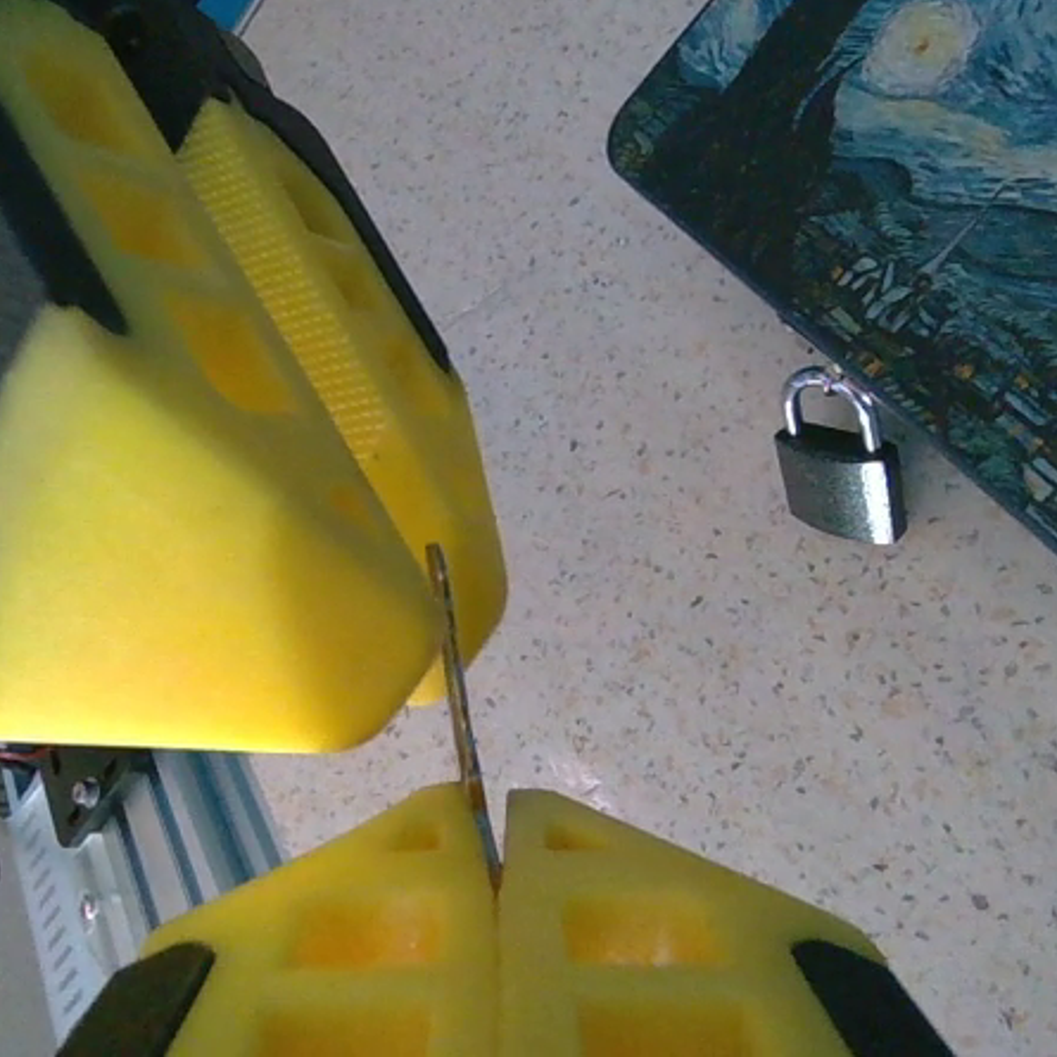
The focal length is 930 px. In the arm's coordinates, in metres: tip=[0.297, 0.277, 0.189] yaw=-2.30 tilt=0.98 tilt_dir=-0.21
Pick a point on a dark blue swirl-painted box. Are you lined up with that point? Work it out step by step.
Dark blue swirl-painted box: pixel (1005, 274)
Where the gripper would land if lowered vertically: (927, 830)
Gap right in the image ~ 0.047 m
Gap up in the image ~ 0.100 m
Image right, in the arm's axes = (cos(yaw), sin(yaw)) = (cos(-2.30), sin(-2.30)) = (-0.666, -0.746)
Image up, in the arm's axes = (-sin(yaw), cos(yaw)) = (0.746, -0.666)
Move = gap right * image right + gap up * image up = 0.047 * (-0.666, -0.746) + 0.100 * (0.746, -0.666) = (0.043, -0.102) m
New position = tip + move = (0.297, 0.277) + (0.043, -0.102) = (0.340, 0.175) m
Distance to move = sqrt(0.043**2 + (-0.102)**2) = 0.111 m
Lined up (within 0.02 m)? 0.111 >= 0.02, so no
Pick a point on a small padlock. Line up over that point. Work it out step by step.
Small padlock: pixel (839, 485)
Where the gripper would land if lowered vertically: (927, 830)
Gap right in the image ~ -0.003 m
Gap up in the image ~ 0.084 m
Image right, in the arm's axes = (cos(yaw), sin(yaw)) = (cos(-2.30), sin(-2.30)) = (-0.666, -0.746)
Image up, in the arm's axes = (-sin(yaw), cos(yaw)) = (0.746, -0.666)
Move = gap right * image right + gap up * image up = -0.003 * (-0.666, -0.746) + 0.084 * (0.746, -0.666) = (0.065, -0.054) m
New position = tip + move = (0.297, 0.277) + (0.065, -0.054) = (0.362, 0.223) m
Distance to move = sqrt(0.065**2 + (-0.054)**2) = 0.085 m
Already lined up (within 0.02 m)? 0.085 >= 0.02, so no
